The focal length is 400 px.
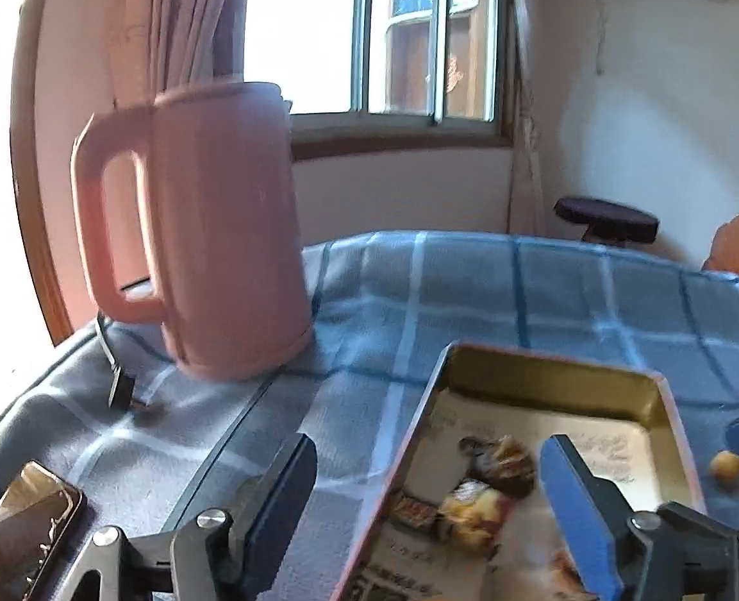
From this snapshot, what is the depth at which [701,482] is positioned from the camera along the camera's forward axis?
0.164 meters

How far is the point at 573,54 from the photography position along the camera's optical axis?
1961 mm

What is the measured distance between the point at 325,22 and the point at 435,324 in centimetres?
131.9

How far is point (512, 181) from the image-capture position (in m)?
2.316

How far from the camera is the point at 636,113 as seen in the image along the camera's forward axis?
6.032 ft

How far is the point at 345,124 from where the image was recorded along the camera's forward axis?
134.8 cm

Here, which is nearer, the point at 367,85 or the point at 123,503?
the point at 123,503

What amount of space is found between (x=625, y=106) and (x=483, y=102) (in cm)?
92.6

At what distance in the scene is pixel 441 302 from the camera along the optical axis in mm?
375

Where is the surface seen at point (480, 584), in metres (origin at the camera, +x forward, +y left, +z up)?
(0.141, -0.047, -0.130)

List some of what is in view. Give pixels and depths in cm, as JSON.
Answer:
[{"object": "blue checked tablecloth", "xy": [550, 292], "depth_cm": 36.6}]

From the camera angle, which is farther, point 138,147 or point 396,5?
point 396,5

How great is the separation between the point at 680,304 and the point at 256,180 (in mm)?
439

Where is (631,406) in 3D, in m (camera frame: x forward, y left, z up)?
(0.219, -0.177, -0.071)

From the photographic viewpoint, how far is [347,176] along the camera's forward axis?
134.6 centimetres

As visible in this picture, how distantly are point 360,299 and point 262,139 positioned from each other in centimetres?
18.6

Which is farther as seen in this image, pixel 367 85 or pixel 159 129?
pixel 367 85

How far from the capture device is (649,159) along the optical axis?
1.891 m
